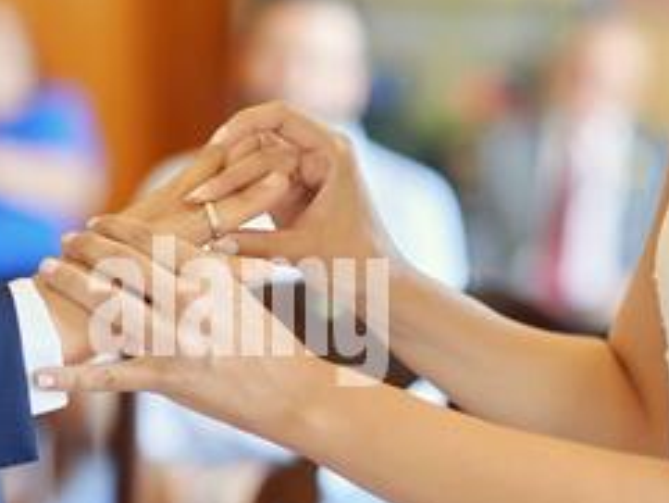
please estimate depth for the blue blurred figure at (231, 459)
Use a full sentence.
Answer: The distance between the camera and the blue blurred figure at (231, 459) comes out to 4.00 m.
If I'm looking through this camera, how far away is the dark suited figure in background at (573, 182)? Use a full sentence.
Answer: The dark suited figure in background at (573, 182) appears at a camera distance of 4.71 m.
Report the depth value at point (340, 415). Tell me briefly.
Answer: Point (340, 415) is at a depth of 1.72 m.
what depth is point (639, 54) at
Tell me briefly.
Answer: Point (639, 54) is at a depth of 4.68 m.
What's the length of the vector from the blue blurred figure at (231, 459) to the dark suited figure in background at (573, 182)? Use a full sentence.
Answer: The actual distance between the blue blurred figure at (231, 459) and the dark suited figure in background at (573, 182) is close to 1.06 m.
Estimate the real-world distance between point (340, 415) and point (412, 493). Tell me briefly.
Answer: Point (340, 415) and point (412, 493) are 0.07 m apart.
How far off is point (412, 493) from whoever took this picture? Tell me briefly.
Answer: The depth of point (412, 493) is 1.73 m.
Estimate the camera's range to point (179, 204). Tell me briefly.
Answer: The scene depth at point (179, 204) is 1.86 m.
